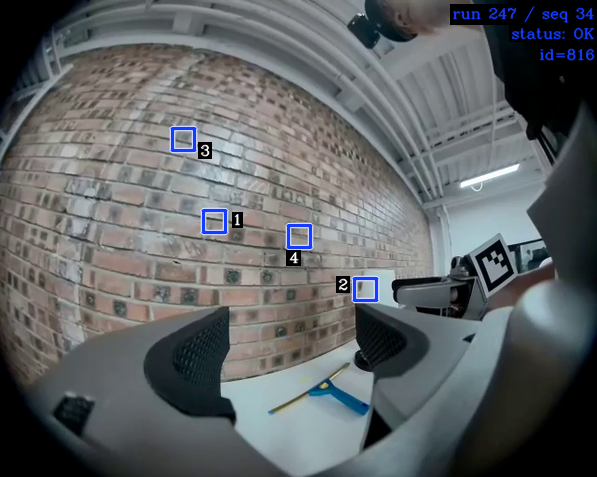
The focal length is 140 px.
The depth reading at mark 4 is 53 cm.
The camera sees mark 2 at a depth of 47 cm.
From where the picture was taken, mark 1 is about 37 cm away.
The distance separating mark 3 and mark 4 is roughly 53 cm.
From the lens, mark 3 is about 32 cm away.
